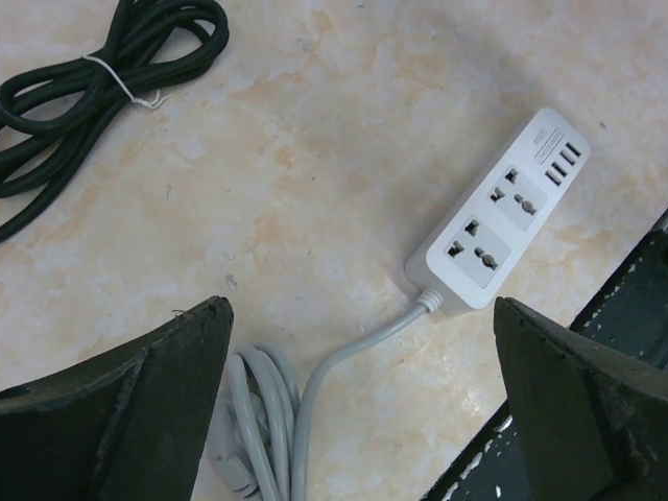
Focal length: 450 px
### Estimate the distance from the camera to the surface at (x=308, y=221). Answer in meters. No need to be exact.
0.28 m.

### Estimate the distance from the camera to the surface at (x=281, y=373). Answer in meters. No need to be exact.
0.22 m.

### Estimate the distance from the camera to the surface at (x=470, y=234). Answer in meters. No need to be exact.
0.27 m.

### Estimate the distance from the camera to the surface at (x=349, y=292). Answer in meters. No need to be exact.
0.27 m.

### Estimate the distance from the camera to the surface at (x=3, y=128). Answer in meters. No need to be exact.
0.25 m.

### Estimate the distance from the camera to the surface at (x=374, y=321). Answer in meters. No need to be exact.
0.27 m.

